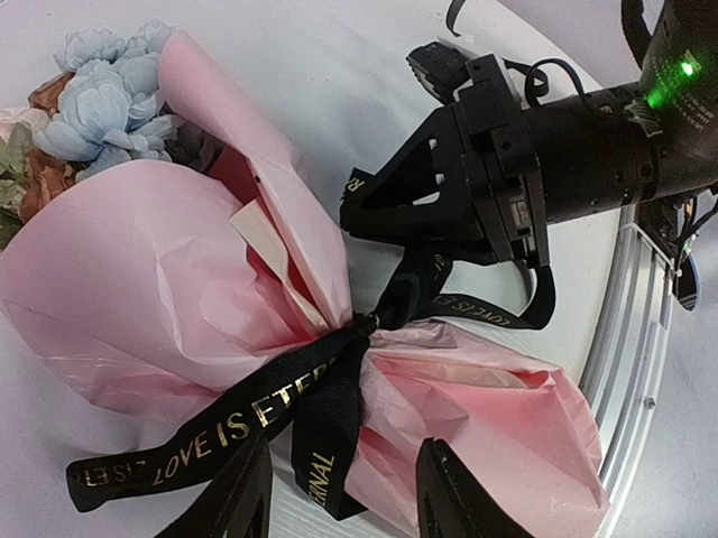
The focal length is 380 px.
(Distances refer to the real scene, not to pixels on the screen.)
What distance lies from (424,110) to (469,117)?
7.47 inches

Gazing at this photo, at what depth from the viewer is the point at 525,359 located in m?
0.19

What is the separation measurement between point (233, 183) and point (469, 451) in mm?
144

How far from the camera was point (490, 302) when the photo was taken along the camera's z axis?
259 millimetres

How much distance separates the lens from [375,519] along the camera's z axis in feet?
0.62

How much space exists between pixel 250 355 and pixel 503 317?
0.17 meters

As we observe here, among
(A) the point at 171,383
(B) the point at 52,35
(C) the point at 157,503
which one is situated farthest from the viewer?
(B) the point at 52,35

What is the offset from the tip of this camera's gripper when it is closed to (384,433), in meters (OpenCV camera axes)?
(0.012, 0.011, 0.036)

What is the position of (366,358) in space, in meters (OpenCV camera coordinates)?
(0.007, 0.038, 0.150)

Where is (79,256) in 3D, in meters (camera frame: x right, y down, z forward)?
(-0.084, -0.002, 0.099)

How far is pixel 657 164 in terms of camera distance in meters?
0.12

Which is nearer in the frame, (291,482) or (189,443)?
(189,443)

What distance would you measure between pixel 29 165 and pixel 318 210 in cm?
15.8

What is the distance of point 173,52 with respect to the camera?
0.14 meters

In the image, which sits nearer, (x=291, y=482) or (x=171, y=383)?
(x=171, y=383)

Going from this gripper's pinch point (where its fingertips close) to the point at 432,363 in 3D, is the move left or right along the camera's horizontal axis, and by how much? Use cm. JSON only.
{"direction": "right", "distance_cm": 3.6}

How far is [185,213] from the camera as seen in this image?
118 mm

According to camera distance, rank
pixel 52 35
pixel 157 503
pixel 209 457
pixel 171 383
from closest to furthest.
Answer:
pixel 209 457 → pixel 171 383 → pixel 157 503 → pixel 52 35

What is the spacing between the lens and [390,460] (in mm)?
129

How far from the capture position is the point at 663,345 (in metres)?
0.28

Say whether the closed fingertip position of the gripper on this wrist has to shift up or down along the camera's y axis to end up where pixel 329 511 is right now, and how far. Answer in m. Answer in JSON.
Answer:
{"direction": "down", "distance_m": 0.063}

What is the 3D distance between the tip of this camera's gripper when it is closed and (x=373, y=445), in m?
0.04

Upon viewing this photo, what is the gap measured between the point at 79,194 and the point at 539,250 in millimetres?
191

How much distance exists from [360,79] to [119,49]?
19.5 cm

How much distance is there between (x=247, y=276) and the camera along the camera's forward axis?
13.4 centimetres

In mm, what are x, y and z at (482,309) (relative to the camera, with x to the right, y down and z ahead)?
(82, 29, 224)
